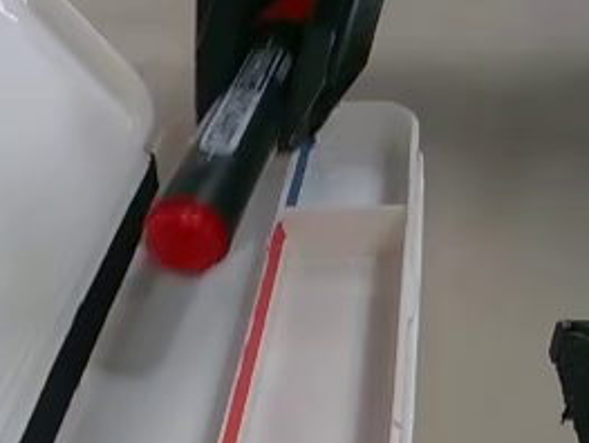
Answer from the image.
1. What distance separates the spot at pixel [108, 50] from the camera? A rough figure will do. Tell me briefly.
282 millimeters or so.
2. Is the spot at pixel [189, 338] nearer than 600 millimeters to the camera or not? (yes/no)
Yes
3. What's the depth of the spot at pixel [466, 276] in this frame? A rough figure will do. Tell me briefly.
Somewhere near 256 millimeters.
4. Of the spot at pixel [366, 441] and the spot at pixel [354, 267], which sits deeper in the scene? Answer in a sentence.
The spot at pixel [354, 267] is further.
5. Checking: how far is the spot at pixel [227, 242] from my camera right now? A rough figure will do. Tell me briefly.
Maybe 189 millimeters.
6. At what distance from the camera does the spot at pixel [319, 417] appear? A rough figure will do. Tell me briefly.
Close to 212 millimeters.
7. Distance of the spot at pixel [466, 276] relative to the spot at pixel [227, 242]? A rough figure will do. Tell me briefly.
92 millimeters
